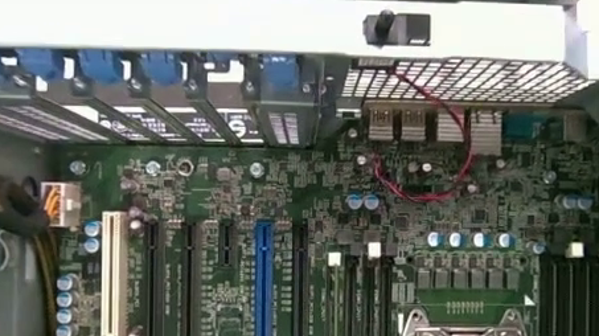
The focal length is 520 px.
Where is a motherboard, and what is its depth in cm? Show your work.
Pixel: (250, 289)
Edge pixels: (59, 333), (539, 295)
Size in the image = sqrt((539 - 59)^2 + (333 - 295)^2) = 482 px
True size: about 27.2 cm
Depth = focal length * true size / size in the image = 520 * 27.2 / 482 = 29.3 cm
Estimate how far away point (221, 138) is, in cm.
27.9
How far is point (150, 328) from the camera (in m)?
0.285
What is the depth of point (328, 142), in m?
0.301
